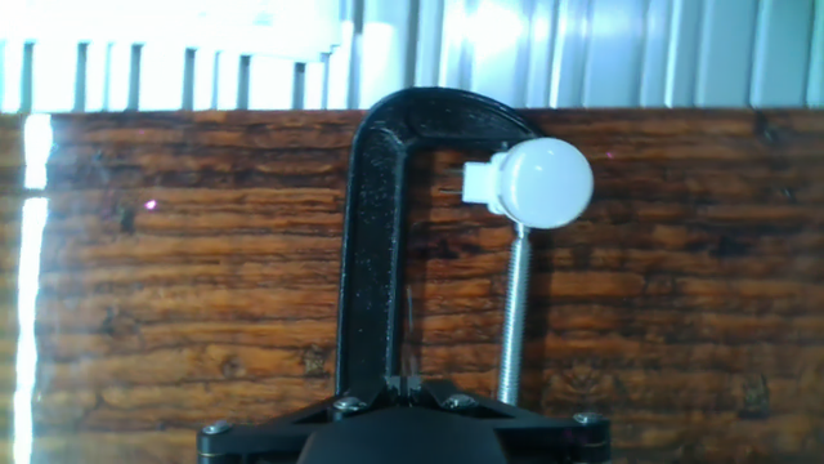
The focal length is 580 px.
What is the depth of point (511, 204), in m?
0.31
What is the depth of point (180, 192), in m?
0.42
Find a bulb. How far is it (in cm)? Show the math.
Location: (533, 182)
Edge pixels: (528, 141), (528, 226)
Size in pixels = 226 − 141 = 85 px
Actual size ≈ 4.5 cm
Depth = focal length × actual size ÷ size in pixels = 580 × 4.5 ÷ 85 = 30.7 cm
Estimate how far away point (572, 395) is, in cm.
42.1
